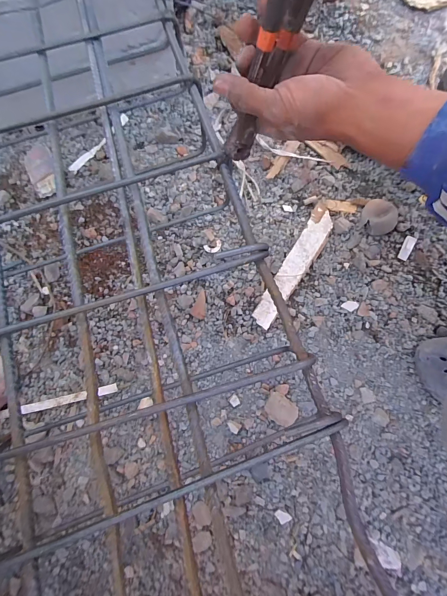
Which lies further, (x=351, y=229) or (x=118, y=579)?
(x=351, y=229)

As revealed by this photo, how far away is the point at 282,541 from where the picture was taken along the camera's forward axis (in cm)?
41.2

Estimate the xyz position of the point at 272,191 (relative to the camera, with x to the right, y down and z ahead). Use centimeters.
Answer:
(9.2, -19.9, 56.7)

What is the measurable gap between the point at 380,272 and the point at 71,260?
535 millimetres

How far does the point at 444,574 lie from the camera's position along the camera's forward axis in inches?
15.37

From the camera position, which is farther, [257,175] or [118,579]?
[257,175]

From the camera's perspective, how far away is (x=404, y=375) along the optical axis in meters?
0.47

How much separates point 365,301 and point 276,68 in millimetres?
367

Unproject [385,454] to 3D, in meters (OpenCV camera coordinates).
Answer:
(0.234, 0.227, 0.439)

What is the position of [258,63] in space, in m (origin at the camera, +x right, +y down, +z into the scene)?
(0.029, -0.192, 0.249)

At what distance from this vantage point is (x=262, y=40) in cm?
23.6

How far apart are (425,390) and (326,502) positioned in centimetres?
22.2

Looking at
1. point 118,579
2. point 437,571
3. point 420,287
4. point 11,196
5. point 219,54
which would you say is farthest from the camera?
point 219,54

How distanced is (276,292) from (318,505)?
1.087 ft

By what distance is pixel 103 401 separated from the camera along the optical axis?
46.5 centimetres

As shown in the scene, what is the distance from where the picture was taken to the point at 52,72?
0.51 meters

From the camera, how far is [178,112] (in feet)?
2.04

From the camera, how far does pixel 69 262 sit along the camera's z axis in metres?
0.54

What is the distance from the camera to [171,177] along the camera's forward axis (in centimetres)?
57.1

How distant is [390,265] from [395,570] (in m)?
0.43

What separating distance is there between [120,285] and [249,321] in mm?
227

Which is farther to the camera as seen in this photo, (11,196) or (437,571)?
(11,196)

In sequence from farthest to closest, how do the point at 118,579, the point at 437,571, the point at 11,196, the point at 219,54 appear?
1. the point at 219,54
2. the point at 11,196
3. the point at 437,571
4. the point at 118,579
